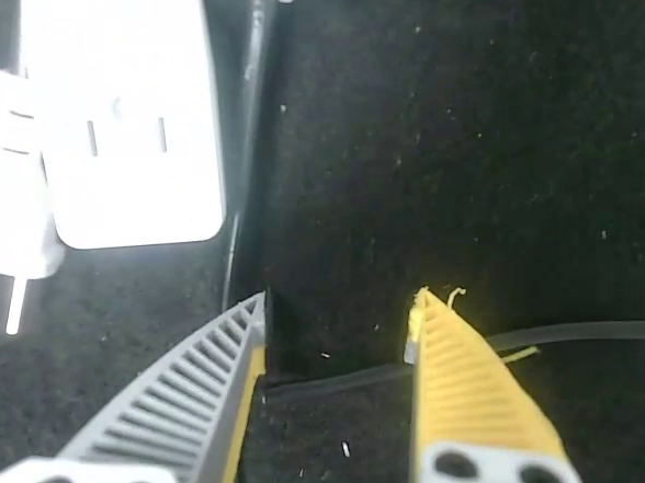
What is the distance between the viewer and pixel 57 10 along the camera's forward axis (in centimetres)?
8.9

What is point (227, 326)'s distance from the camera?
11.0cm

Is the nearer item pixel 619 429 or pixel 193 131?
pixel 193 131

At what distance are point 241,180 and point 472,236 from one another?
58mm

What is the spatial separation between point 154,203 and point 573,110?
97mm

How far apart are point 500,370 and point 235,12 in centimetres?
9.3

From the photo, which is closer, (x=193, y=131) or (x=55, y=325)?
(x=193, y=131)

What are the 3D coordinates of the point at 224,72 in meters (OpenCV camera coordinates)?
(-0.022, -0.038, 0.112)

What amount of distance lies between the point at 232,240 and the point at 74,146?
0.041 m

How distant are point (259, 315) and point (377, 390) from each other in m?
0.042

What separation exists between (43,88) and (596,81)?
0.119m

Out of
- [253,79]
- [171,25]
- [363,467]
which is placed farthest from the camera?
[363,467]

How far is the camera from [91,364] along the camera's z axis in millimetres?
126

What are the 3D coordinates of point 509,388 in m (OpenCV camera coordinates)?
(0.034, 0.027, 0.091)

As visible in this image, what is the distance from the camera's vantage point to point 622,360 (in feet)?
0.440

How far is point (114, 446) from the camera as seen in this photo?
8.0cm

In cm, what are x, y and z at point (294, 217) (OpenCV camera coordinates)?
(-0.7, -0.6, 12.1)

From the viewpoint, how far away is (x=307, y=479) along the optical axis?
0.137 m

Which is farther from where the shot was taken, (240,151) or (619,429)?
(619,429)

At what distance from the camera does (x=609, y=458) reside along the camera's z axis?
0.141 meters

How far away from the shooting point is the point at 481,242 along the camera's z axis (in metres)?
0.125

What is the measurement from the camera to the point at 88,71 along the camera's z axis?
0.299ft

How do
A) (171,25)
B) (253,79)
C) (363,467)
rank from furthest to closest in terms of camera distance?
(363,467) > (253,79) > (171,25)
